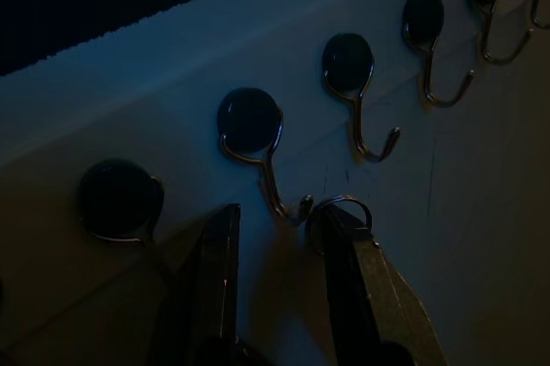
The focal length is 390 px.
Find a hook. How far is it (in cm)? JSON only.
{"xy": [249, 119], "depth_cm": 10.8}
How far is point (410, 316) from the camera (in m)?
0.070
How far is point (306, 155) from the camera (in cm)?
12.4
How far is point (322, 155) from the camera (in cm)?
12.7
